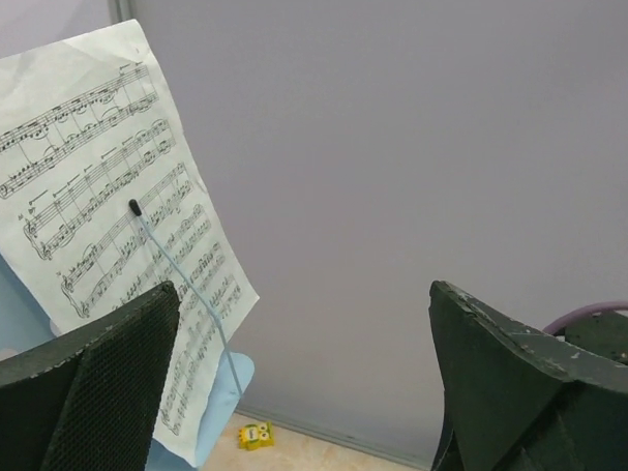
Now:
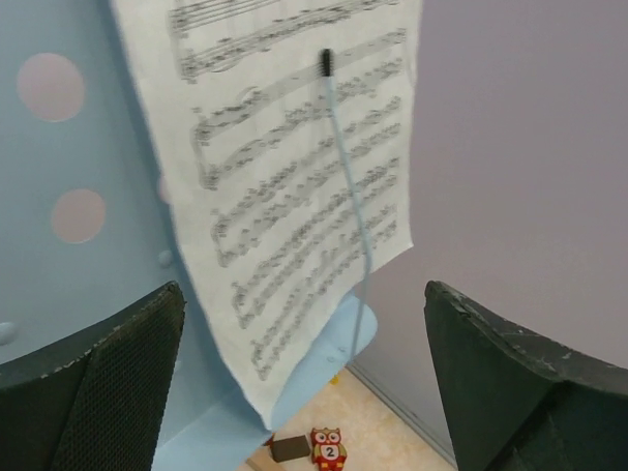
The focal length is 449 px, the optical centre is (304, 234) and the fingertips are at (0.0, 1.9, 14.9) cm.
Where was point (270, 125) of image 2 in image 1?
[111, 262]
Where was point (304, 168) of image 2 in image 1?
[148, 277]
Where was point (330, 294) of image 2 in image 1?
[209, 357]
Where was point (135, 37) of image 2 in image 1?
[7, 251]
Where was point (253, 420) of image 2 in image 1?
[180, 466]
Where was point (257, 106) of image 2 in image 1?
[97, 254]
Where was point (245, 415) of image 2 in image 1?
[175, 468]
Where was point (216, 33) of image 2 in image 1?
[55, 225]
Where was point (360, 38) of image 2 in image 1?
[153, 182]
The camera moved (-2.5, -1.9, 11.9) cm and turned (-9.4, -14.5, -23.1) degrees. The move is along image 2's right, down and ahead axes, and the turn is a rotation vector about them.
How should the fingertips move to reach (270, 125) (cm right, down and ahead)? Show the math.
Match in image 1: (111, 262)
Lens distortion: small, but the point shifts too little to triangulate reliably
Depth ≈ 20.5 cm
Right of the camera = (x - centre x) · depth / focal length = (270 - 304) · 20.5 / 449 = -1.6 cm
Down from the camera = (y - centre y) · depth / focal length = (125 - 234) · 20.5 / 449 = -5.0 cm
From the fingertips = (right, down, depth) - fingertips = (-1.6, -5.0, 20.5) - (0.0, 1.9, 14.9) = (-1.6, -6.9, 5.6) cm
Would the fingertips close on that exact spot? no
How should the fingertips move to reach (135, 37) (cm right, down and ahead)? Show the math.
Match in image 1: (7, 251)
Lens distortion: small
With the camera's turn undone = (7, 251) rotated by (9.4, 14.5, 23.1) degrees = (171, 95)
Parallax in y = 95 - 37 = 58 px
Pixels from centre = 95 - 234 = -139 px
Depth = (focal length · move down - pixels from centre · move ahead) / parallax = (449 · (-1.9) - (-139) · 11.9) / 58 = (-853.1 - (-1654.1)) / 58 = 801 / 58 = 13.8 cm
Right of the camera = (x - centre x) · depth / focal length = (135 - 304) · 13.8 / 449 = -5.2 cm
Down from the camera = (y - centre y) · depth / focal length = (37 - 234) · 13.8 / 449 = -6.1 cm
From the fingertips = (right, down, depth) - fingertips = (-5.2, -6.1, 13.8) - (0.0, 1.9, 14.9) = (-5.2, -8.0, -1.1) cm
Would the fingertips close on that exact spot? no
